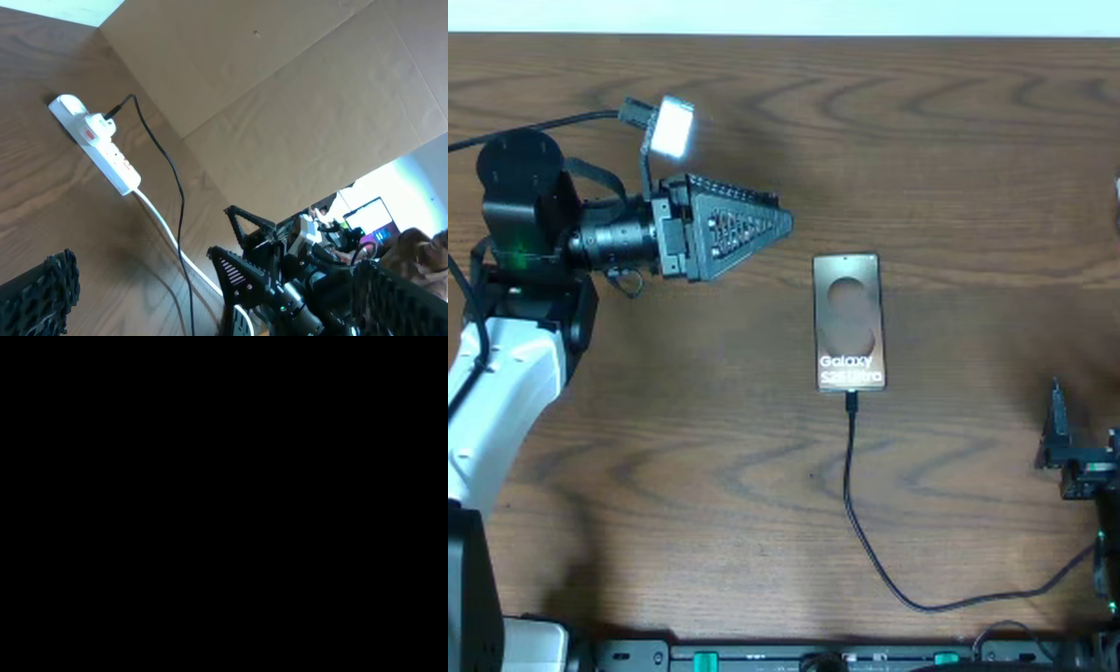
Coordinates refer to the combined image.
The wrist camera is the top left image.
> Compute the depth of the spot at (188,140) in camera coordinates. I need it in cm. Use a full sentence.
In this image, the depth of the spot at (188,140) is roughly 97.6 cm.
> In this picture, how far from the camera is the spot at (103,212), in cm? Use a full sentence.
The camera sees the spot at (103,212) at a depth of 49.0 cm.
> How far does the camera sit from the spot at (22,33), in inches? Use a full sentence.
The depth of the spot at (22,33) is 22.2 in.
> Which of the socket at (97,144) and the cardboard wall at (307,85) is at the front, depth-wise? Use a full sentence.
Between the socket at (97,144) and the cardboard wall at (307,85), the one closer to the camera is the socket.
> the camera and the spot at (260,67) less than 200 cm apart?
Yes.
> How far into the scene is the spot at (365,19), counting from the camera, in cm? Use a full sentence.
Seen from the camera, the spot at (365,19) lies at a depth of 78.9 cm.
